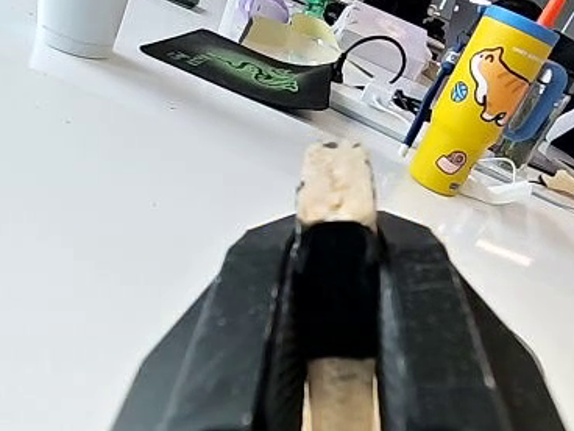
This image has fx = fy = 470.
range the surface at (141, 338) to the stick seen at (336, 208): 16 centimetres
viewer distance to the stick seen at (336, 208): 8 centimetres
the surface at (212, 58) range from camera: 67 centimetres
